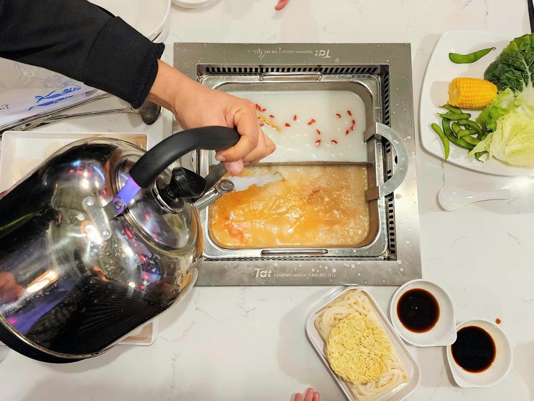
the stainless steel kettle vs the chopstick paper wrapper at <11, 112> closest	the stainless steel kettle
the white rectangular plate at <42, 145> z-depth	70 centimeters
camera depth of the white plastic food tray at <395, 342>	65 centimeters
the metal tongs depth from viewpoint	72 centimeters
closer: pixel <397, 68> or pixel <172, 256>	pixel <172, 256>
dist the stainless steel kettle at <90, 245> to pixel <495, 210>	56 centimeters
